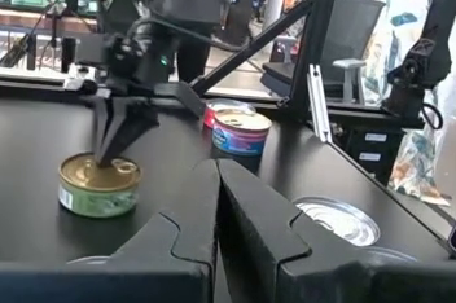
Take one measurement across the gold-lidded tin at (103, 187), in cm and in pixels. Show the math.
Real size: about 8.1 cm
Edges: (61, 181), (136, 192)
Size in the image = sqrt((136 - 61)^2 + (192 - 181)^2) = 76 px
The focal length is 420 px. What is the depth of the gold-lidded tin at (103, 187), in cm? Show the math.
Distance = focal length * real size / size in the image = 420 * 8.1 / 76 = 44.8 cm
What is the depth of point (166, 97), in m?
0.432
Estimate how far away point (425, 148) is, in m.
2.905
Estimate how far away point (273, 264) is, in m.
0.062
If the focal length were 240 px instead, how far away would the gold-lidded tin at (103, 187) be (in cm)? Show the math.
Distance = focal length * real size / size in the image = 240 * 8.1 / 76 = 25.6 cm
